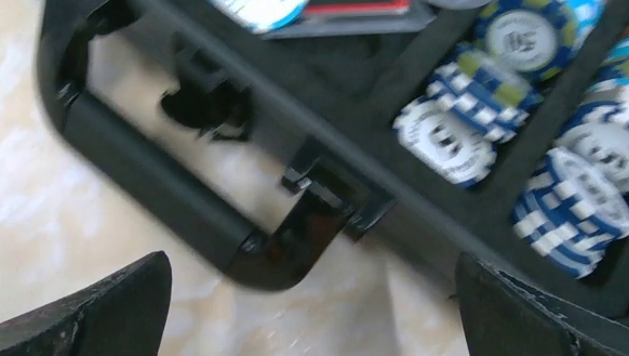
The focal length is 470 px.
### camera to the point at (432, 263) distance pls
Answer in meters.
Approx. 0.168 meters

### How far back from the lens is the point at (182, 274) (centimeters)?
Approx. 18.9 centimeters

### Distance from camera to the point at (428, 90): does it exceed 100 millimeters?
Yes

